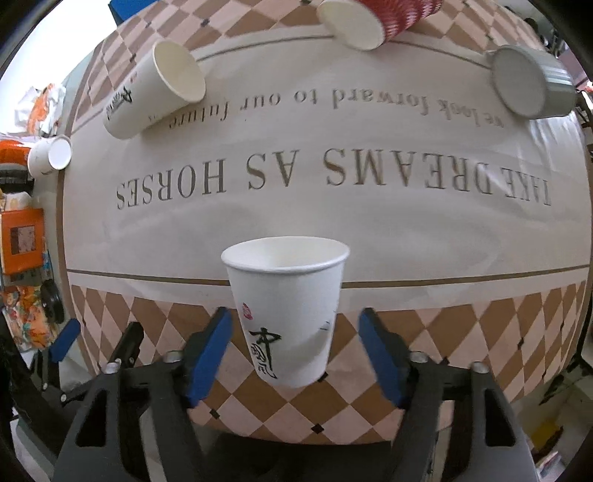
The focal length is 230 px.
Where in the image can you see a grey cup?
(530, 83)

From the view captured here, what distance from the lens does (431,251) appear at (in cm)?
15.3

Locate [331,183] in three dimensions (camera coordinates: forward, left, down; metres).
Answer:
(0.158, -0.026, -0.050)

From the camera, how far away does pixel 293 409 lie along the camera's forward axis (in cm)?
18.9

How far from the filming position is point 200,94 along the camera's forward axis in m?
0.15

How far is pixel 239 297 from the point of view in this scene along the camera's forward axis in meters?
0.12

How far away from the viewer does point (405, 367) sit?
0.07 meters

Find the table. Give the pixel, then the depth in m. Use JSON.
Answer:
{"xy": [407, 237], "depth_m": 0.155}

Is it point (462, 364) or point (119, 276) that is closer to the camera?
point (462, 364)

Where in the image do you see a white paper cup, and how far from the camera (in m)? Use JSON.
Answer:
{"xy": [287, 311], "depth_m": 0.107}

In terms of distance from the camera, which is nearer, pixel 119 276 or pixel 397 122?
pixel 397 122

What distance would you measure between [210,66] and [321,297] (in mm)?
228

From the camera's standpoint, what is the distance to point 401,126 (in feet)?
0.47

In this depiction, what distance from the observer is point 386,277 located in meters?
0.16

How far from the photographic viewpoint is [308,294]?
4.19 inches

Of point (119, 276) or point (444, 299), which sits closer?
point (444, 299)

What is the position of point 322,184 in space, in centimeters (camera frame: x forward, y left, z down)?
(15.9, -2.0, -4.9)

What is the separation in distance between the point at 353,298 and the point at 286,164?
11.2 cm

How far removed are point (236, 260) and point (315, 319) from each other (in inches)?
2.03

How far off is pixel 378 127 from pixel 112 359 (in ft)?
0.84
